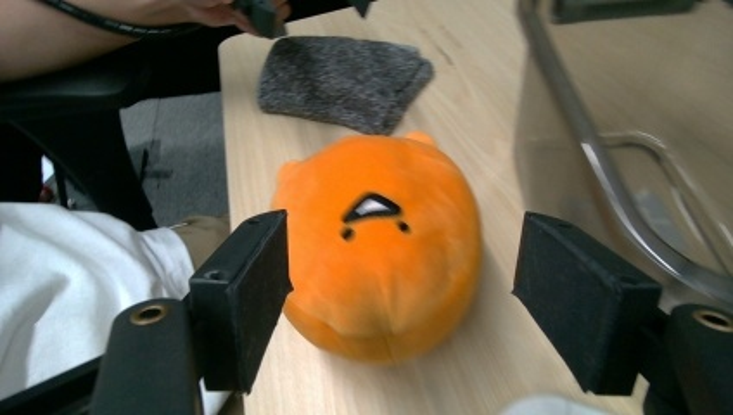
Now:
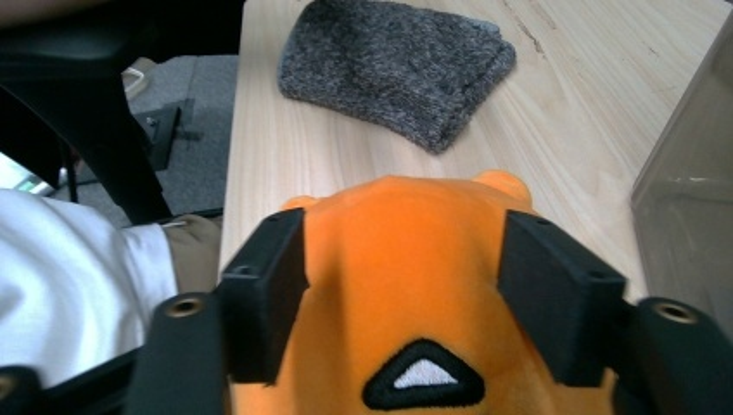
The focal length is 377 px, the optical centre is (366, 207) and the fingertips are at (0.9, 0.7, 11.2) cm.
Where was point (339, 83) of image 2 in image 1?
[305, 97]
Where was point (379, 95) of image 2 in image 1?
[336, 103]
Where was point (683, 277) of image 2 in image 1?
[545, 196]
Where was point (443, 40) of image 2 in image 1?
[378, 60]
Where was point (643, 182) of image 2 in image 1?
[517, 139]
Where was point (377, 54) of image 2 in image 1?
[331, 73]
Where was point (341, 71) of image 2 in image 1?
[306, 88]
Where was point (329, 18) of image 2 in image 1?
[293, 50]
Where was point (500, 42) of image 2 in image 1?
[420, 59]
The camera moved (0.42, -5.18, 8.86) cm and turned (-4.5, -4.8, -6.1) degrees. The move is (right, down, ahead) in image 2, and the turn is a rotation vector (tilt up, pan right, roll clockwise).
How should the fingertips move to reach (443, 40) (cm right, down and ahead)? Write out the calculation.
In image 1: (378, 60)
Lens distortion: small
Without the rotation = (378, 60) rotated by (4.5, 4.8, 6.1) degrees = (429, 27)
Parallax in x = 429 - 443 = -14 px
Pixels from centre = 429 - 366 = 63 px
Depth = (focal length × move right - pixels from centre × move ahead) / parallax = (377 × 0.42 - 63 × 8.86) / (-14) = (158.34 - 558.18) / (-14) = -399.84 / (-14) = 28.6 cm
Right of the camera = (x - centre x) × depth / focal length = (443 - 366) × 28.6 / 377 = 5.8 cm
Down from the camera = (y - centre y) × depth / focal length = (40 - 207) × 28.6 / 377 = -12.7 cm
From the fingertips = (right, down, depth) - fingertips = (5.8, -12.7, 28.6) - (0.9, 0.7, 11.2) = (4.9, -13.4, 17.4) cm
Between the fingers? no
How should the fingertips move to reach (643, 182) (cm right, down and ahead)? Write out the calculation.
In image 1: (517, 139)
Lens distortion: small
Without the rotation = (517, 139) rotated by (4.5, 4.8, 6.1) degrees = (566, 124)
Parallax in x = 566 - 643 = -77 px
Pixels from centre = 566 - 366 = 200 px
Depth = (focal length × move right - pixels from centre × move ahead) / parallax = (377 × 0.42 - 200 × 8.86) / (-77) = (158.34 - 1772) / (-77) = -1613.66 / (-77) = 21.0 cm
Right of the camera ≈ 15.7 cm
Down from the camera ≈ -1.4 cm
From the fingertips = (right, down, depth) - fingertips = (15.7, -1.4, 21.0) - (0.9, 0.7, 11.2) = (14.8, -2.1, 9.8) cm
Between the fingers? no
